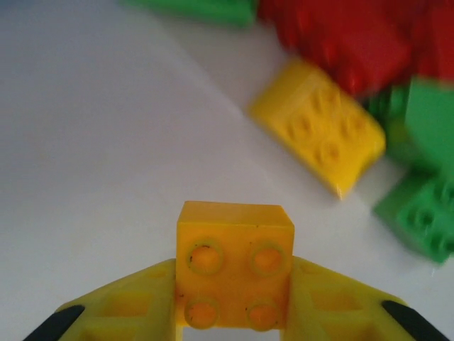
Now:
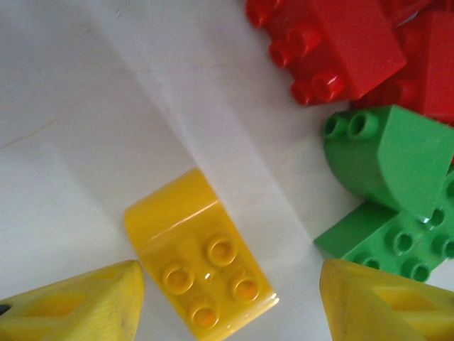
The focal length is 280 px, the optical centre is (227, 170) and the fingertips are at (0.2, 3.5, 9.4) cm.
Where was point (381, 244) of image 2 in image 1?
[431, 197]
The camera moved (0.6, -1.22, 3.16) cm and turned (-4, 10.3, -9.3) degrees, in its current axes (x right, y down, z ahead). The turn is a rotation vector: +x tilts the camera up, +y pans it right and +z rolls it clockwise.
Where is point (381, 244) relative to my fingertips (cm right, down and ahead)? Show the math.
Same point in image 1: (431, 197)
Lens distortion: small
With the camera's turn undone = (431, 197) rotated by (4, -10.3, 9.3) degrees = (357, 201)
Shift in y = 201 − 244 = -43 px
Pixels from centre = 201 − 170 = 31 px
Depth = (focal length × move down − pixels from centre × move ahead) ÷ shift = (280 × (-1.22) − 31 × 3.16) ÷ (-43) = (-341.6 − 97.96) ÷ (-43) = -439.56 ÷ (-43) = 10.2 cm
Right of the camera = (x − centre x) × depth ÷ focal length = (381 − 227) × 10.2 ÷ 280 = 5.6 cm
Down from the camera = (y − centre y) × depth ÷ focal length = (244 − 170) × 10.2 ÷ 280 = 2.7 cm
From the fingertips = (right, down, depth) − fingertips = (5.6, 2.7, 10.2) − (0.2, 3.5, 9.4) = (5.4, -0.8, 0.8) cm
Would the fingertips close on that exact spot? no
